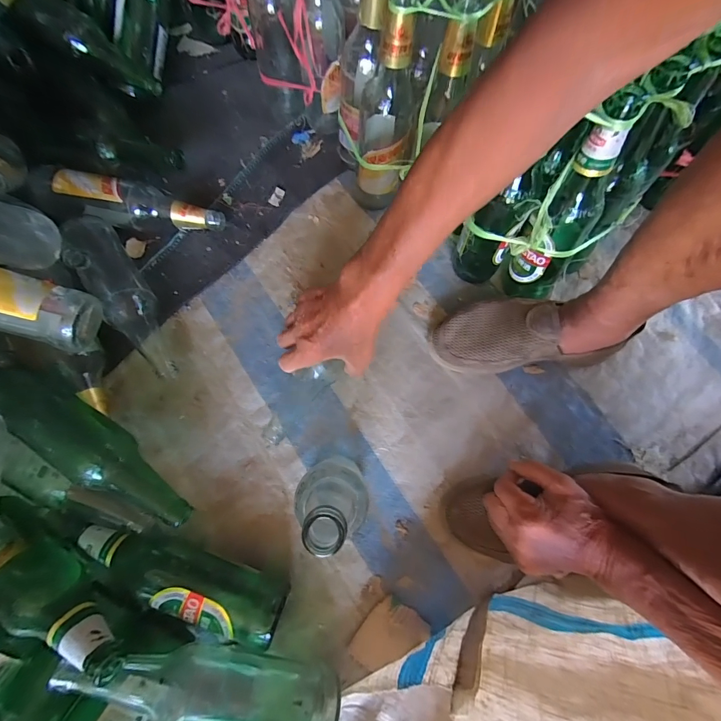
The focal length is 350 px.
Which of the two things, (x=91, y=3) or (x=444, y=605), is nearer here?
(x=444, y=605)

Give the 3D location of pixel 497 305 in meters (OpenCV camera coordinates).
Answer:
(0.192, -0.077, 0.496)

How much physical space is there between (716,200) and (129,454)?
0.566m

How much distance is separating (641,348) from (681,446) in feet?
0.484

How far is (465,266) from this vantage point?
1.674 feet

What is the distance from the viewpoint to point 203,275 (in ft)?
1.800

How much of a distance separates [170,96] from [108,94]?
0.101m

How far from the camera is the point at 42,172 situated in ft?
1.752

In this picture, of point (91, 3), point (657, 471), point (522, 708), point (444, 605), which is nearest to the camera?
point (522, 708)

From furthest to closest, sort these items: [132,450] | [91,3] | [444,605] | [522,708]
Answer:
[91,3], [444,605], [132,450], [522,708]

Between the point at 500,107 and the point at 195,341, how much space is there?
46.2cm

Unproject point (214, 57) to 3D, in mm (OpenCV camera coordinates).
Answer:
(-277, -576, 673)

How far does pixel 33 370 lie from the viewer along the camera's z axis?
0.432m

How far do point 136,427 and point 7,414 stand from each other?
0.439 ft

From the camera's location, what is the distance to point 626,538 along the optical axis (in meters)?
0.340

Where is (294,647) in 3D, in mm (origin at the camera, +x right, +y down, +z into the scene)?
(-78, 341, 420)

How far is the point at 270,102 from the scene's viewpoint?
638 millimetres

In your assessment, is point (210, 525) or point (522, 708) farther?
point (210, 525)

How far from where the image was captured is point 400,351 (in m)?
0.512

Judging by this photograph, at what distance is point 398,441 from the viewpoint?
474 millimetres

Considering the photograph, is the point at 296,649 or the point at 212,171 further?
the point at 212,171

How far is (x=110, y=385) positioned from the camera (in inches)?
19.85

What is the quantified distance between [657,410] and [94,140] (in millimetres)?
888
